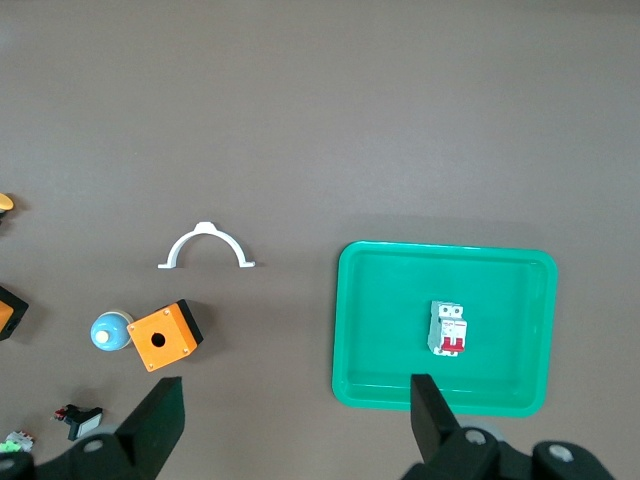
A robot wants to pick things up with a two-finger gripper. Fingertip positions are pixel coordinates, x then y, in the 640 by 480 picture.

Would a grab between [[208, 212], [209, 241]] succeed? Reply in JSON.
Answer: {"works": true}

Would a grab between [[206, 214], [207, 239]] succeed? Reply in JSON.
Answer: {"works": true}

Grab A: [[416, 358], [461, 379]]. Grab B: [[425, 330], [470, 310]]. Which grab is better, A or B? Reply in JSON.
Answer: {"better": "B", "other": "misses"}

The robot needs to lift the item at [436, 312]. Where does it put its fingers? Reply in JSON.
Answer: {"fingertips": [[425, 325], [468, 334]]}

